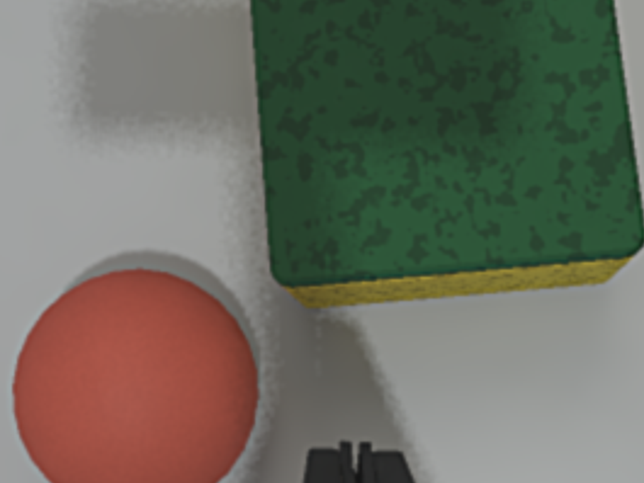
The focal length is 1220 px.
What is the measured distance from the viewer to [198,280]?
0.781 feet

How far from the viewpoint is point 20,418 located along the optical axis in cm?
20.3

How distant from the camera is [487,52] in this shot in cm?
19.7

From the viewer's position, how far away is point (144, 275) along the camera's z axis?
209 millimetres

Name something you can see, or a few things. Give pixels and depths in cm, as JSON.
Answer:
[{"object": "ball", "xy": [134, 391], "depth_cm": 19.3}, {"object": "sponge", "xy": [433, 30], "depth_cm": 19.9}]

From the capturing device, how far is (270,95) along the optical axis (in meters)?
0.20

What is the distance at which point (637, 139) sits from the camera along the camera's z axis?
0.23 metres
